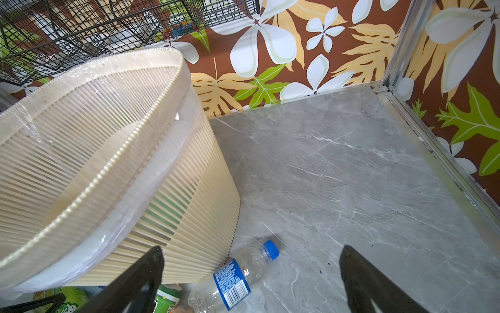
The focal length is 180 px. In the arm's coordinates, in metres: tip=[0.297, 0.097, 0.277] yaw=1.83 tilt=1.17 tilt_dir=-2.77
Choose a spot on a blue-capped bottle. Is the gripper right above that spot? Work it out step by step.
Blue-capped bottle: at (219, 291)
Spot straight below the gripper: (288, 292)
Gap right in the image ≈ -0.097 m
Gap up in the image ≈ 0.000 m
Image right, in the arm's axes = (cos(yaw), sin(yaw)) = (cos(1.83), sin(1.83)) = (-0.256, 0.967)
Image up, in the arm's axes = (-sin(yaw), cos(yaw)) = (-0.967, -0.256)
Move = gap right * image right + gap up * image up = -0.097 * (-0.256, 0.967) + 0.000 * (-0.967, -0.256) = (0.025, -0.094) m
New position = tip + move = (0.297, 0.097) + (0.025, -0.094) = (0.322, 0.003) m
Length of the move = sqrt(0.025^2 + (-0.094)^2) = 0.097 m
Lined up (within 0.02 m)? 0.097 >= 0.02, so no
